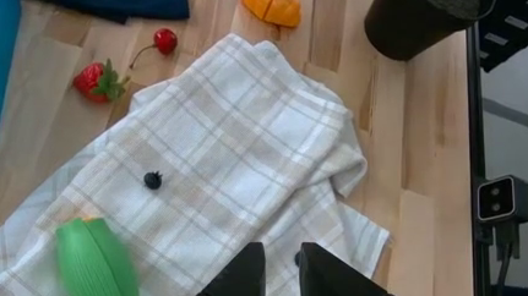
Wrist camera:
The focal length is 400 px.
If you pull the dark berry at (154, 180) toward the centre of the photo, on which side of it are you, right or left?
right
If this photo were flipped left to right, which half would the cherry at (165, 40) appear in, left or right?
right
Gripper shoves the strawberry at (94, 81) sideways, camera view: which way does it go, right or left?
left
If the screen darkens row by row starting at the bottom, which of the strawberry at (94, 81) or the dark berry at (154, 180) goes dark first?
the dark berry
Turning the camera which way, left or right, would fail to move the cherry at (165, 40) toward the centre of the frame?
right
